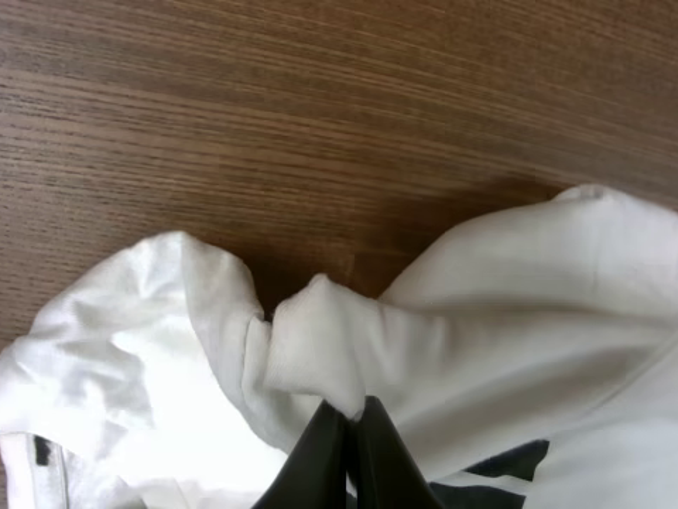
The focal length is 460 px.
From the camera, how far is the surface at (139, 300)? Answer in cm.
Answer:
14.9 cm
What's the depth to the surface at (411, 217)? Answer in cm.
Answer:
18.1 cm
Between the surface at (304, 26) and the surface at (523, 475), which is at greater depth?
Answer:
the surface at (523, 475)
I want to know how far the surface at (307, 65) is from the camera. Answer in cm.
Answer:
16.5 cm
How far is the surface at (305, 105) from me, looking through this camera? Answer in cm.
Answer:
16.7 cm
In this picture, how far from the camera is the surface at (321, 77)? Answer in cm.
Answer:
16.6 cm
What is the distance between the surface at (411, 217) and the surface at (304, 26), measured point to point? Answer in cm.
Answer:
8.0 cm
